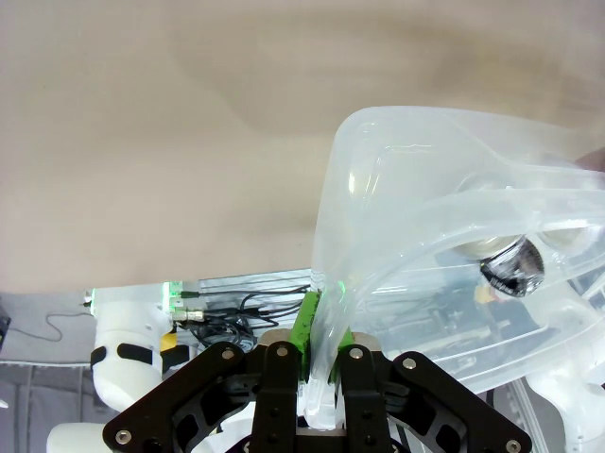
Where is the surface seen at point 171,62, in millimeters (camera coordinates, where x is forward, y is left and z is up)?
(214, 94, 121)

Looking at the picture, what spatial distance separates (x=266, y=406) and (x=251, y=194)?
0.829 ft

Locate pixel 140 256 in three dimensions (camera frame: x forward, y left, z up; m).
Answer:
(0.357, 0.183, -0.028)

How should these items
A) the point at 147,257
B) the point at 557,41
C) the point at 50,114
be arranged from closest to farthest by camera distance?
1. the point at 50,114
2. the point at 557,41
3. the point at 147,257

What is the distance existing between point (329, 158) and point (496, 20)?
7.98 inches

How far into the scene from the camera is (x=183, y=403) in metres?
0.090

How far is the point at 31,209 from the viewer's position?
0.272m

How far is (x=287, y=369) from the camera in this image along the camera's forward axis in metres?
0.105

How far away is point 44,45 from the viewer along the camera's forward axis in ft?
0.561

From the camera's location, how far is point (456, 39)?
0.234 meters

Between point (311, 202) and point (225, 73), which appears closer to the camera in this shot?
point (225, 73)

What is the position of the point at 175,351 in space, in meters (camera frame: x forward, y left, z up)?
(0.801, 0.326, -0.308)

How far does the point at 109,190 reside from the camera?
11.13 inches

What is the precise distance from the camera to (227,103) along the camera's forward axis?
0.817ft

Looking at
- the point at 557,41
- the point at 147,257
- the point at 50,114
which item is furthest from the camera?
the point at 147,257

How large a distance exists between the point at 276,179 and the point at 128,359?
34.6cm

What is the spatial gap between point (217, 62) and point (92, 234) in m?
0.226

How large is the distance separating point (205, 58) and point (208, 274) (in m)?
0.261

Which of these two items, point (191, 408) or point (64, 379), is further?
point (64, 379)

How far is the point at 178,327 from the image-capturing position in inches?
28.36

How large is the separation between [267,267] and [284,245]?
0.142 feet

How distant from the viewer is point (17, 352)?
218.1 cm
